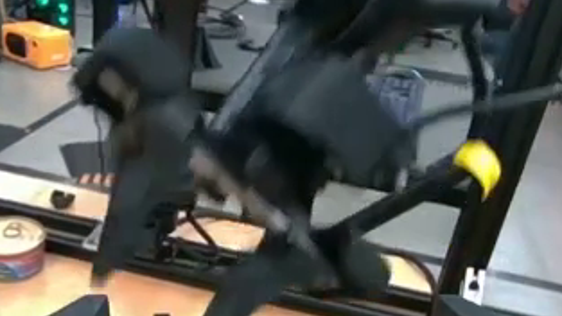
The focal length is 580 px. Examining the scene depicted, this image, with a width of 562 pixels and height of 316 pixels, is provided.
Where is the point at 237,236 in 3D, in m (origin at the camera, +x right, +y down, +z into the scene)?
(-0.063, 0.113, 0.829)

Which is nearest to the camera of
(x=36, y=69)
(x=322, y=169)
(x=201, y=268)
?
(x=322, y=169)

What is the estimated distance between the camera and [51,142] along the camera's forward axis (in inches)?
107.53

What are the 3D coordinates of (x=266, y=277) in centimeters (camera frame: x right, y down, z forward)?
(-0.8, 6.1, 29.1)

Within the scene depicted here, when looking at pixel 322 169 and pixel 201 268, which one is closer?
pixel 322 169

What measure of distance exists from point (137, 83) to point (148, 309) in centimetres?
45.9

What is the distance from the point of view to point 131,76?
25.5cm

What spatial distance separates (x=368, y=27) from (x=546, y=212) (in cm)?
302.3

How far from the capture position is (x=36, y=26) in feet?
12.742

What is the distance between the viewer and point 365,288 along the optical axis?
30.9 cm

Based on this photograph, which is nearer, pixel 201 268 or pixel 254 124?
pixel 254 124

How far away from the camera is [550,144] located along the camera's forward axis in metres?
3.988

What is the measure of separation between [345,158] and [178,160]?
7.7cm

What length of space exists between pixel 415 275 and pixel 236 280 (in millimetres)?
556

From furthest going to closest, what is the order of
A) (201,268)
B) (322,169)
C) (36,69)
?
(36,69) > (201,268) > (322,169)

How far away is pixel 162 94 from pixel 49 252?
55.2cm

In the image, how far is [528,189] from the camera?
10.612ft

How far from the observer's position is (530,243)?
2.675 metres

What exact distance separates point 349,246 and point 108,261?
0.398 feet

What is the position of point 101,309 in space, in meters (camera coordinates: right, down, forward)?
(-0.031, 0.026, 0.096)

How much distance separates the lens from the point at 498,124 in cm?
58.0

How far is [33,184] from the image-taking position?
884mm
